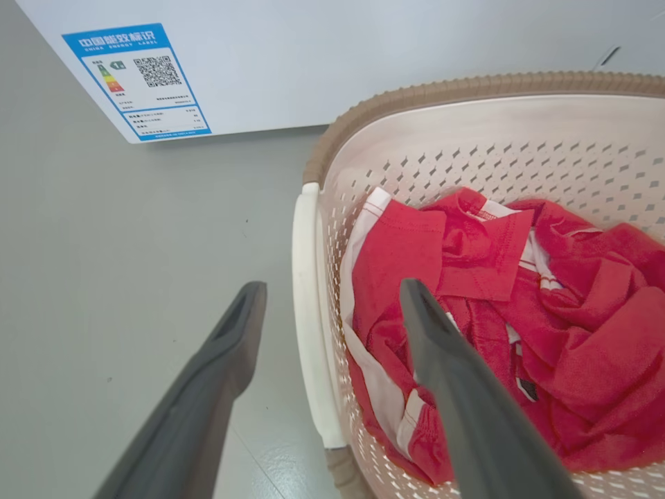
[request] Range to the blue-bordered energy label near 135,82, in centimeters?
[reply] 26
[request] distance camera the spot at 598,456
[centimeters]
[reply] 18
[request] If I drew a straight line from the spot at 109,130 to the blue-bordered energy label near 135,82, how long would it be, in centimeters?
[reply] 11
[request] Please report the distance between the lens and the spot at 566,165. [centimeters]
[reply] 24
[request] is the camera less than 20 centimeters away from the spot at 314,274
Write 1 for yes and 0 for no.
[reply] 1
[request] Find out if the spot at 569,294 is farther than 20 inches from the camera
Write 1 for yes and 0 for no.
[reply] 0
